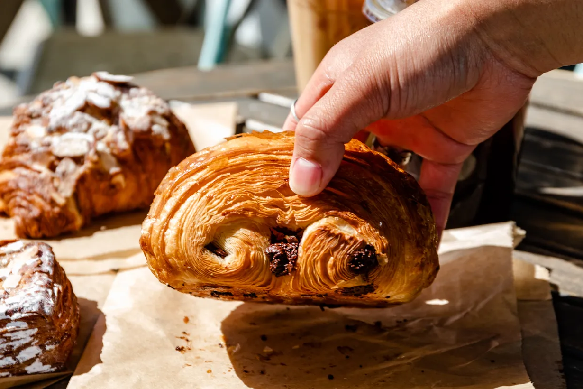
[INFO] the chocolate croissant seen at (287, 229) length estimate: 12 cm.
